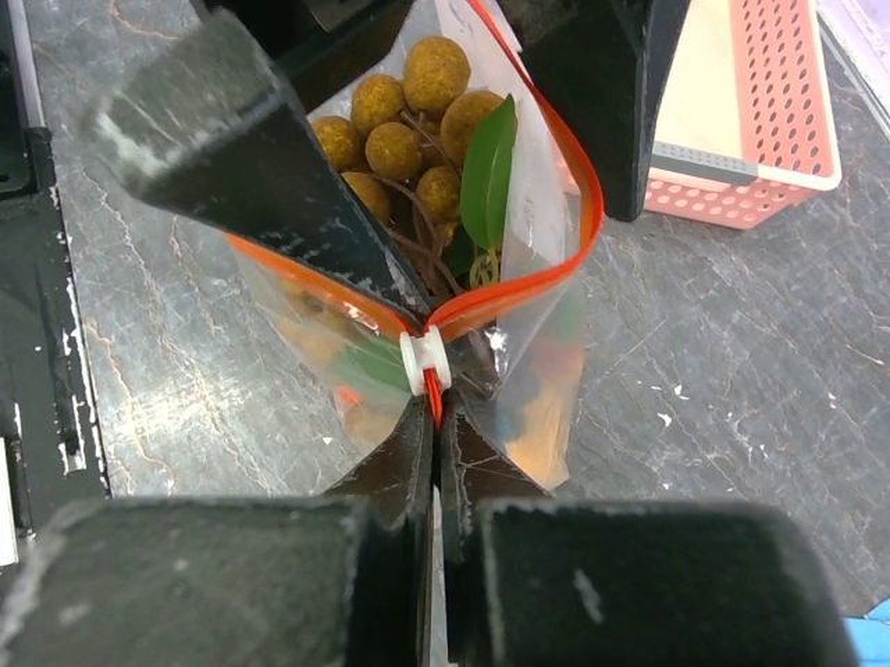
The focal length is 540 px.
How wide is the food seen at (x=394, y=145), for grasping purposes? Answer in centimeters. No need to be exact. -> Around 2 centimeters, I'd say.
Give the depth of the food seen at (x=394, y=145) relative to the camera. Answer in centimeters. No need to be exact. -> Depth: 21 centimeters.
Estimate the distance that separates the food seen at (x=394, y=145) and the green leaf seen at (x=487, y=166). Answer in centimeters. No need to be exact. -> Around 6 centimeters, point to point.
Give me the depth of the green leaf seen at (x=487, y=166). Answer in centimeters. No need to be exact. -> I'd say 17 centimeters.
